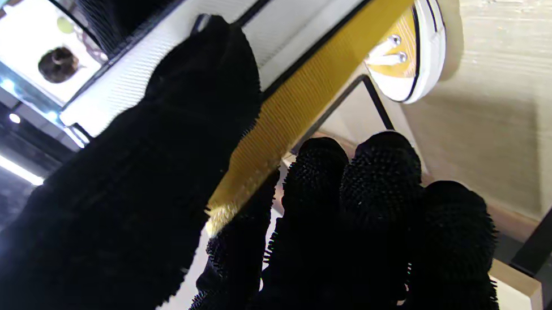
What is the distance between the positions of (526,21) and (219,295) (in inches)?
11.29

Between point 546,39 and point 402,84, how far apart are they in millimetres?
116

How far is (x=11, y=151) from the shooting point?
138.60 inches

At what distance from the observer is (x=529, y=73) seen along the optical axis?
26.6cm

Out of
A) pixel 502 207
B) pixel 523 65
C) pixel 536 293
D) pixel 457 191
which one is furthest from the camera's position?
pixel 502 207

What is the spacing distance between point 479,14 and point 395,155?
242mm

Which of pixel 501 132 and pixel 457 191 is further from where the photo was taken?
pixel 501 132

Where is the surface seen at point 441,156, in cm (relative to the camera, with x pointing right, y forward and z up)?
(24.8, 46.6, -0.4)

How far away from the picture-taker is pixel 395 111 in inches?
18.56

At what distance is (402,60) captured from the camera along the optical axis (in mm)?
301

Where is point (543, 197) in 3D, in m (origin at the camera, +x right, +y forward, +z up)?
(0.316, 0.363, -0.051)

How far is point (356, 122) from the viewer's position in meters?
0.605

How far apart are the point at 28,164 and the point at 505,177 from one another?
15.140ft

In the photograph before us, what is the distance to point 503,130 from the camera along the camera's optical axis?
0.337 meters

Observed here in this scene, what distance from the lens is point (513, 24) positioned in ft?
0.810

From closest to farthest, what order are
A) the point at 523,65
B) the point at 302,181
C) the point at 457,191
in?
the point at 457,191, the point at 302,181, the point at 523,65

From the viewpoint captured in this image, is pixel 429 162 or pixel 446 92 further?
pixel 429 162

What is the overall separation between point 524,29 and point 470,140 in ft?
0.574

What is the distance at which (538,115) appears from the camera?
11.41 inches

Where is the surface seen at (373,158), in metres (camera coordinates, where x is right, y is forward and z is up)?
(0.030, 0.097, -0.001)

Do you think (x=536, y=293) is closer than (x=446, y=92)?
Yes

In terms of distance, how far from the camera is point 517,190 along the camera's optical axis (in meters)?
0.391

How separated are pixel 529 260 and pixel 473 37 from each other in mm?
191
